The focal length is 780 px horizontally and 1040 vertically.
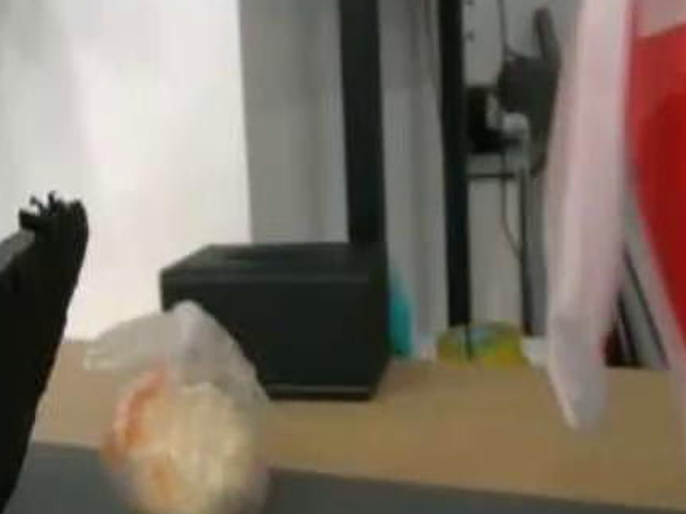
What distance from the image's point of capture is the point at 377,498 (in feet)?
1.762

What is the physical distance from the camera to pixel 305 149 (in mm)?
983

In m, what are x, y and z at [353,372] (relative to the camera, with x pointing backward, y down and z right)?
(-0.703, 0.077, 0.009)

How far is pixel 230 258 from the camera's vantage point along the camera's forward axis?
0.762 meters

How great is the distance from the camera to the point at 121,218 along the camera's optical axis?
3.057ft

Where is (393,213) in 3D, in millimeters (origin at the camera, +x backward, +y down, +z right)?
(-1088, -46, 70)

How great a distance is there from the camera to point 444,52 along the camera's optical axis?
1.415 m

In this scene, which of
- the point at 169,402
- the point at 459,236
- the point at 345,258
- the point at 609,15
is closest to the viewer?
the point at 609,15

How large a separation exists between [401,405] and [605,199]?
0.475 metres

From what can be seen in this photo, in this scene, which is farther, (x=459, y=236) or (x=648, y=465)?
(x=459, y=236)

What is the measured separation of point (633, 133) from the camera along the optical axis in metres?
0.230

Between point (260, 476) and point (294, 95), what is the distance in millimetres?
523

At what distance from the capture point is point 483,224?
188.0 centimetres

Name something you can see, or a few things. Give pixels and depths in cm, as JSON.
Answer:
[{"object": "small bag", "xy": [186, 449], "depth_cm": 46.8}]

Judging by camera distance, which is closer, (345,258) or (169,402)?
(169,402)

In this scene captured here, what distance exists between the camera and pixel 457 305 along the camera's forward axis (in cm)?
147.9

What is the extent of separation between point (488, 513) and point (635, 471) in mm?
115

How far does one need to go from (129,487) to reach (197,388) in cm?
6.2
